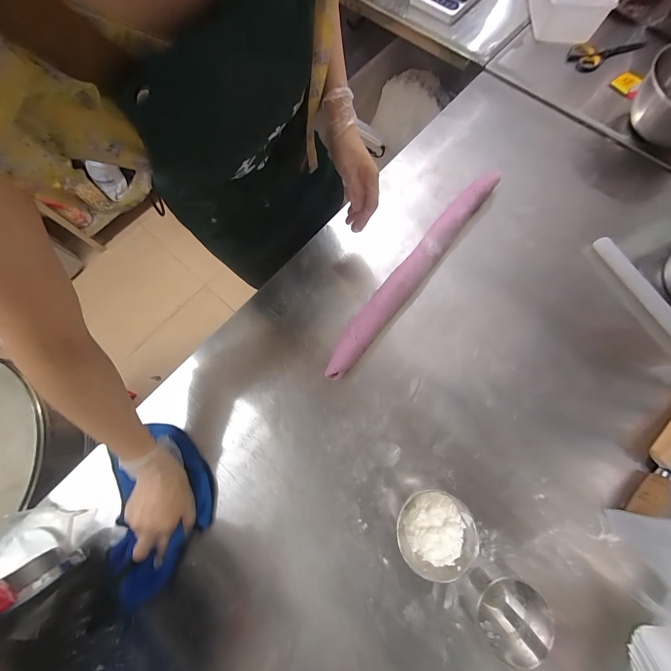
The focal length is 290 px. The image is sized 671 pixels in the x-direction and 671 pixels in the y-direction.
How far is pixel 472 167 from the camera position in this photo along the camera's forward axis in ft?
2.18

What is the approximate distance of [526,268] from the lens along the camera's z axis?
1.923 ft

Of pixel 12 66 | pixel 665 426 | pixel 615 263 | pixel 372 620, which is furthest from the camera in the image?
pixel 615 263

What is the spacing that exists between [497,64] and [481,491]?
37.73 inches

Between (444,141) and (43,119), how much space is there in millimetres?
717

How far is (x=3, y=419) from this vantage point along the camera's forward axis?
0.71 m

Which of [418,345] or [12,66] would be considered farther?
[418,345]

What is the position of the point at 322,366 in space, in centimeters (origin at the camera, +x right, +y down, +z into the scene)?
(-2.4, 5.5, 52.3)

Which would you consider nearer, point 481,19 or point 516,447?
point 516,447

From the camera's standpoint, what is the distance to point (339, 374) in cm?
50.2

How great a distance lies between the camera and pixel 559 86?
766 millimetres

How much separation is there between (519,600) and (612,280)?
1.920ft

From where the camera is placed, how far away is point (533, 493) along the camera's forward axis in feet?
1.50

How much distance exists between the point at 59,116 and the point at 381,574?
23.83 inches

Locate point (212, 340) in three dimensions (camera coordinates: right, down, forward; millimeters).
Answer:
(-229, 9, 541)

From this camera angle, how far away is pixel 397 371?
52.1cm

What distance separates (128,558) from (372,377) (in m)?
0.46

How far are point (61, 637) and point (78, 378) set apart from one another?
0.42m

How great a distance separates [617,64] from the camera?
837 millimetres

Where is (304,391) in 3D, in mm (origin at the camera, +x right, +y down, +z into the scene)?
(-55, 99, 508)

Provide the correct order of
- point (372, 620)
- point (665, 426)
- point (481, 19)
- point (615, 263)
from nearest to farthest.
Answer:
point (372, 620) < point (665, 426) < point (615, 263) < point (481, 19)

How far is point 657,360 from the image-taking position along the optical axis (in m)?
0.54

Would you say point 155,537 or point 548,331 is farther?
point 548,331
